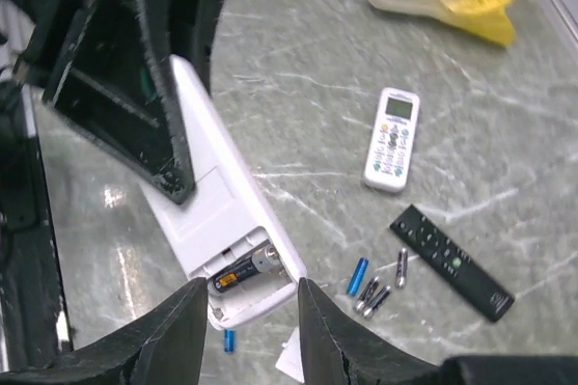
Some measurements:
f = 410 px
1. Moving the center of a region of interest from the remote control at x=472, y=282 over to the small blue battery at x=355, y=282, is the horizontal move to the left or right?
left
2. Which side of the small blue battery at x=355, y=282, left or right as the camera sees it, would you poke so that it slides farther from the remote control at x=472, y=282?
right
